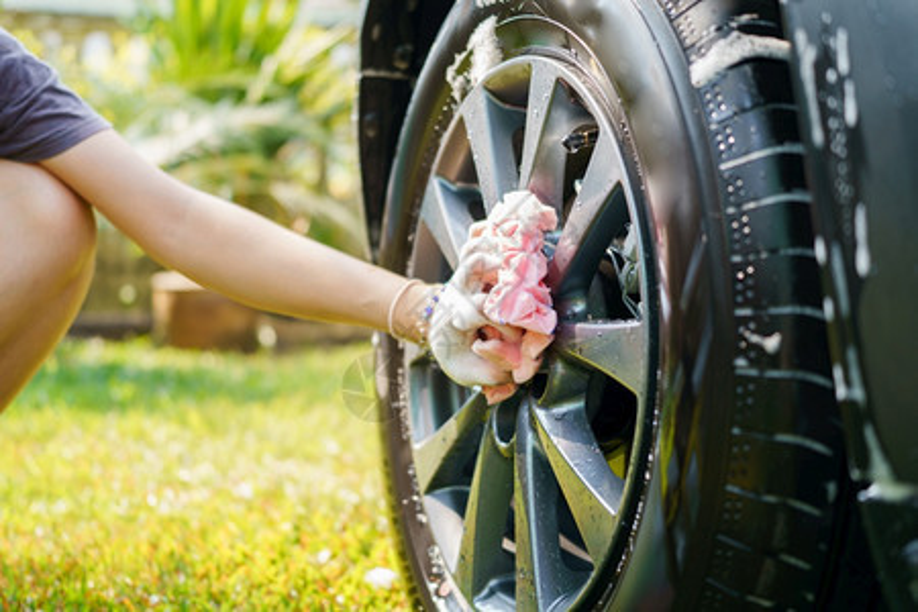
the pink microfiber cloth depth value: 1.3 metres.
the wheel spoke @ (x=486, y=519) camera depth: 1.4 metres.
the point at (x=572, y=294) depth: 1.3 metres.
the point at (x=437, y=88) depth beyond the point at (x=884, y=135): 0.5 metres.
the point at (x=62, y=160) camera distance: 1.6 metres.
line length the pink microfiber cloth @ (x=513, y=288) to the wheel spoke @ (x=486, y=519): 0.2 metres.
